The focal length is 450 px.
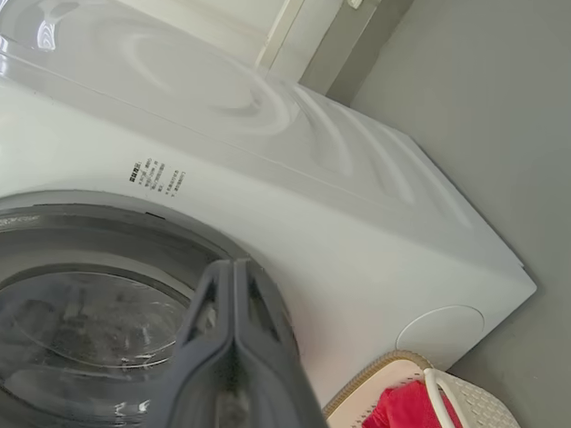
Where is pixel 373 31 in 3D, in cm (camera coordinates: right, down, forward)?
(20.1, -42.8, 106.9)

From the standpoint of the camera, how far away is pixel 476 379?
0.61m

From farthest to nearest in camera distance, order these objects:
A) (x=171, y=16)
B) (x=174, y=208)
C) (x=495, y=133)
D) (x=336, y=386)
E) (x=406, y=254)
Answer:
(x=171, y=16)
(x=495, y=133)
(x=336, y=386)
(x=406, y=254)
(x=174, y=208)

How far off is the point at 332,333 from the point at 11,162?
15.52 inches

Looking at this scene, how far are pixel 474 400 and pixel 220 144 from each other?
350 millimetres

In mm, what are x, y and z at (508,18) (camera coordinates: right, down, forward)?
(362, -321, 772)

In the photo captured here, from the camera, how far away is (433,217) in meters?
0.53

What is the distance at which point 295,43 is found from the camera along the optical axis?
3.924 feet

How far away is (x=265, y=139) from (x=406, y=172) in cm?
22.9

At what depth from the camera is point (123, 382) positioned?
60.5 cm

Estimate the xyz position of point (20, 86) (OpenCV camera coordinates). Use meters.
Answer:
(-0.216, -0.104, 0.332)

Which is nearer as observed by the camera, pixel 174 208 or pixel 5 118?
pixel 5 118

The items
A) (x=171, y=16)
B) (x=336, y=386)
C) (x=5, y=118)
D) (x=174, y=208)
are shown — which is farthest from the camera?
(x=171, y=16)

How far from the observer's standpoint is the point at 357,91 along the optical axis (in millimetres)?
1143

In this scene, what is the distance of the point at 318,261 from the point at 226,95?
0.750 feet

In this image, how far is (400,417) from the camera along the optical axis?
53.9 centimetres

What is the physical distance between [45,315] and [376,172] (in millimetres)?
436

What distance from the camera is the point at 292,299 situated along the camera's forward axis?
1.650 feet

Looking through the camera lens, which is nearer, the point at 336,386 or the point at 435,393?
the point at 435,393

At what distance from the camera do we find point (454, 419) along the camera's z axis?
1.472 feet

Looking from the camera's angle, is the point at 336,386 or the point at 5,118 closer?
the point at 5,118

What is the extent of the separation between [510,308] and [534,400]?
0.10 meters

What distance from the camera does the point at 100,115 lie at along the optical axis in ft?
1.18
